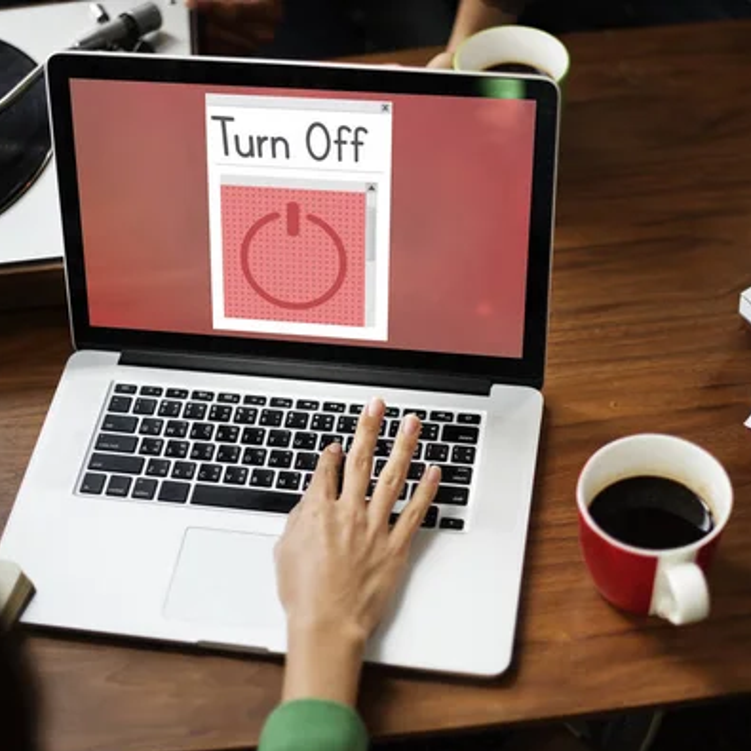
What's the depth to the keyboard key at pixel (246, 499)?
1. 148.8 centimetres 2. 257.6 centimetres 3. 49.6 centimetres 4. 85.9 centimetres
1
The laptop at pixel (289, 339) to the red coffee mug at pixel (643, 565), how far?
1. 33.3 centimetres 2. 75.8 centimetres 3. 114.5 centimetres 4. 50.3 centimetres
1
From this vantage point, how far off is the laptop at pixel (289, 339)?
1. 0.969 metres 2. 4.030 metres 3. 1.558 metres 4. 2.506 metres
3
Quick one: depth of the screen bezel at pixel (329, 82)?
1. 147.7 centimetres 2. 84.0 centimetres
1
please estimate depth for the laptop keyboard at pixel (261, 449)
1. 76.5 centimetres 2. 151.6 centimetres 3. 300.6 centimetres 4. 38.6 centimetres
2
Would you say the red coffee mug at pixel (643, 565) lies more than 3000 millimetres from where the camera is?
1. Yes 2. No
2
